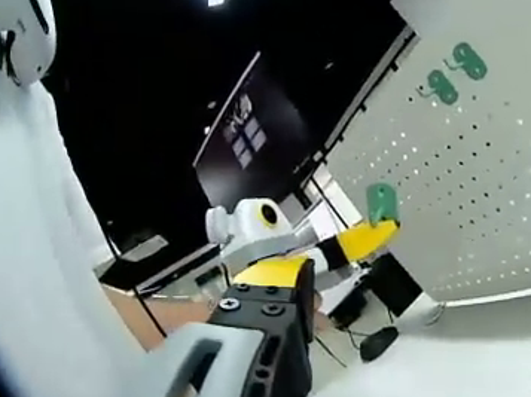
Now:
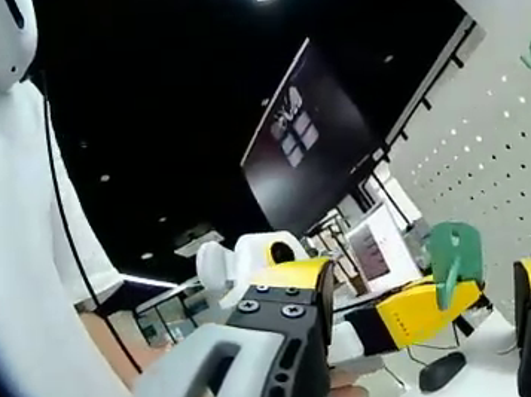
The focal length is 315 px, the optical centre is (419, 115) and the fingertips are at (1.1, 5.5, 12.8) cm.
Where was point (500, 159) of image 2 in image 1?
[433, 161]
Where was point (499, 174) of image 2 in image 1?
[431, 175]
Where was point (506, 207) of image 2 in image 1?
[437, 203]
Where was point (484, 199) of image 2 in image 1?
[419, 197]
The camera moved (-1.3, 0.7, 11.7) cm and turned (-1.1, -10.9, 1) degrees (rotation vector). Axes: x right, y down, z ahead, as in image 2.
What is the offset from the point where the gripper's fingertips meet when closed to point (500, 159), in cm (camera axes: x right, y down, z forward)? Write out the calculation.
Match in image 1: (433, 161)
Lens distortion: small
Corrected for the turn = (433, 161) rotated by (1.1, 10.9, -1) degrees = (495, 155)
Parallax in x = 495 - 500 = -5 px, too small to triangulate
Depth: about 32.7 cm
Right of the camera: about 8.7 cm
Down from the camera: about 4.8 cm
Offset = (right, down, depth) - fingertips = (8.7, 4.8, 32.7) - (1.1, 5.5, 12.8) = (7.6, -0.7, 19.9) cm
Would closing now pinch that exact spot? no
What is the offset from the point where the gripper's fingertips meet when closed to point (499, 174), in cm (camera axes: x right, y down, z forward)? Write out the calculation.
Match in image 1: (431, 175)
Lens distortion: small
Corrected for the turn = (431, 175) rotated by (1.1, 10.9, -1) degrees = (493, 169)
Parallax in x = 493 - 499 = -6 px, too small to triangulate
Depth: about 33.7 cm
Right of the camera: about 8.8 cm
Down from the camera: about 6.6 cm
Offset = (right, down, depth) - fingertips = (8.8, 6.6, 33.7) - (1.1, 5.5, 12.8) = (7.7, 1.1, 20.9) cm
Would closing now pinch that exact spot? no
